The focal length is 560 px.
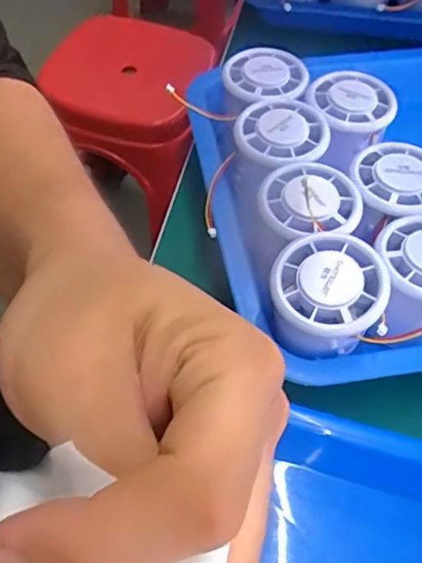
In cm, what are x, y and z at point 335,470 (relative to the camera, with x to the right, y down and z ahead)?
(6.1, 9.4, 27.4)

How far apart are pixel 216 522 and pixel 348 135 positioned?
0.988ft

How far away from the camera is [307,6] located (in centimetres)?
49.4

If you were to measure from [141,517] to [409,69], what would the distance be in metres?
0.426

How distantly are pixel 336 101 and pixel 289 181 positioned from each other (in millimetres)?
83

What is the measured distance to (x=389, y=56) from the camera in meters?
0.439

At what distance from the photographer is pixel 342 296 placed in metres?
0.270

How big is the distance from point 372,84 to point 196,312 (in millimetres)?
290

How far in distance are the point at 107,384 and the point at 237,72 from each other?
11.85 inches

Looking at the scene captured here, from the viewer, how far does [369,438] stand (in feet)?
0.879

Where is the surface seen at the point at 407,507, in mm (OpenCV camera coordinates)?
(95, 110, 269)

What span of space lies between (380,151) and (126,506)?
289 mm

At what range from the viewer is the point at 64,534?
0.104 metres

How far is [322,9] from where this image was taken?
49.4cm

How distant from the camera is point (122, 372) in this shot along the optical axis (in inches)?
5.40

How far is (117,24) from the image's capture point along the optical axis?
996 mm

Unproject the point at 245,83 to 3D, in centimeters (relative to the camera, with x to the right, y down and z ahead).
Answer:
(2.2, -12.9, 38.0)

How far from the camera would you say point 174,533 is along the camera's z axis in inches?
3.99
